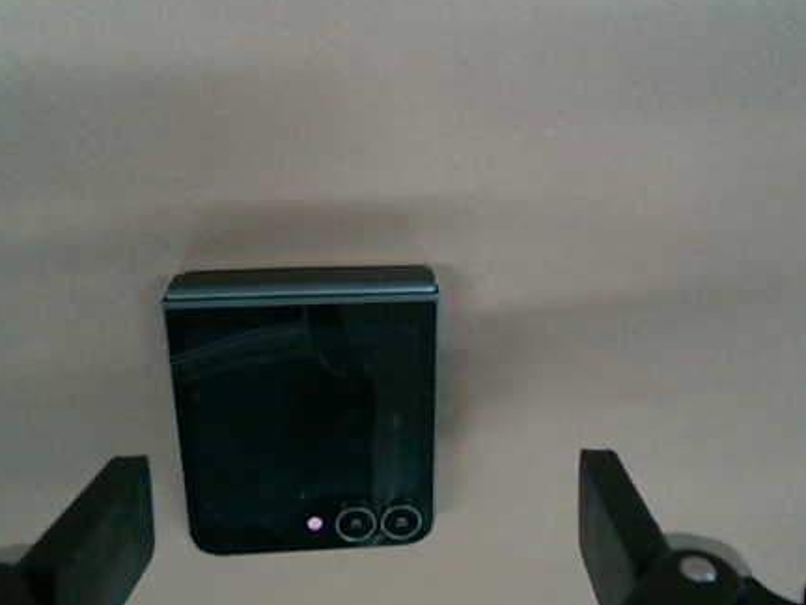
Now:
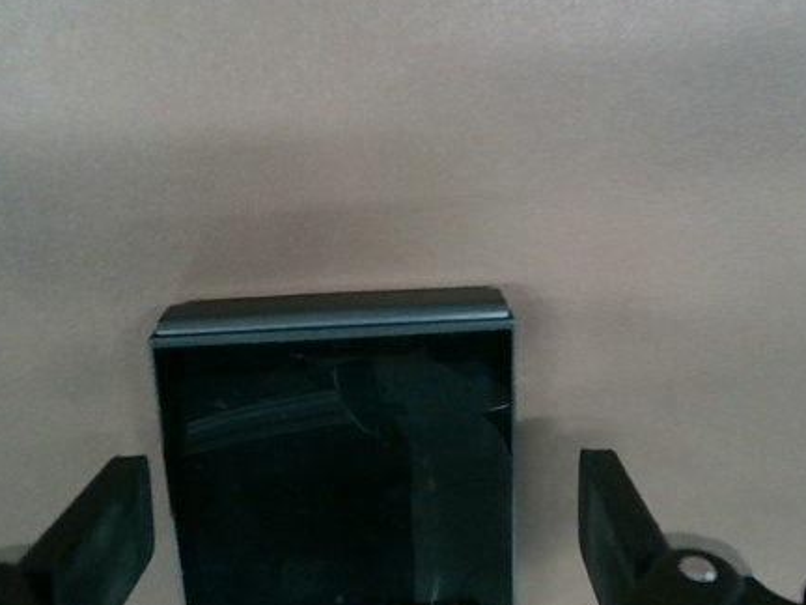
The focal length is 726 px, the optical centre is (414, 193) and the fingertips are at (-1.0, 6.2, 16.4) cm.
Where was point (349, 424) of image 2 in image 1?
[314, 358]
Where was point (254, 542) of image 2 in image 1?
[239, 452]
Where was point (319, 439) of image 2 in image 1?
[290, 377]
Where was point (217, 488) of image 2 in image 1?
[211, 412]
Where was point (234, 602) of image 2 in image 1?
[222, 497]
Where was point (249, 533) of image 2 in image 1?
[235, 446]
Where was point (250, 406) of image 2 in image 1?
[234, 336]
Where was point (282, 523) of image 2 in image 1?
[260, 439]
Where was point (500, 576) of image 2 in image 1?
[422, 477]
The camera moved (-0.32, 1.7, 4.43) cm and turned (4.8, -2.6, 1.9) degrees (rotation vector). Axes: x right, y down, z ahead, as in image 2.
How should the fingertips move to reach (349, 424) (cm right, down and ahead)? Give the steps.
Match in image 1: (314, 358)
Lens distortion: small, but the parallax is too slight for a reliable depth
Depth ≈ 14.6 cm
Right of the camera = (x − centre x) × depth ÷ focal length = (349 − 414) × 14.6 ÷ 726 = -1.3 cm
Down from the camera = (y − centre y) × depth ÷ focal length = (424 − 193) × 14.6 ÷ 726 = 4.6 cm
Offset = (right, down, depth) − fingertips = (-1.3, 4.6, 14.6) − (-1.0, 6.2, 16.4) = (-0.3, -1.6, -1.8) cm
Between the fingers? maybe
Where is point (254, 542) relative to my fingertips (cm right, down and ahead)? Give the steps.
Match in image 1: (239, 452)
Lens distortion: small
Without the rotation = (239, 452) rotated by (-4.8, 2.6, -1.9) degrees = (278, 525)
Shift in x = 278 − 254 = 24 px
Pixels from centre = 278 − 414 = -136 px
Depth = (focal length × move right − pixels from centre × move ahead) ÷ shift = (726 × (-0.32) − (-136) × 4.43) ÷ 24 = (-232.32 − (-602.48)) ÷ 24 = 370.16 ÷ 24 = 15.4 cm
Right of the camera = (x − centre x) × depth ÷ focal length = (254 − 414) × 15.4 ÷ 726 = -3.4 cm
Down from the camera = (y − centre y) × depth ÷ focal length = (542 − 193) × 15.4 ÷ 726 = 7.4 cm
Offset = (right, down, depth) − fingertips = (-3.4, 7.4, 15.4) − (-1.0, 6.2, 16.4) = (-2.4, 1.2, -1.0) cm
Between the fingers? maybe
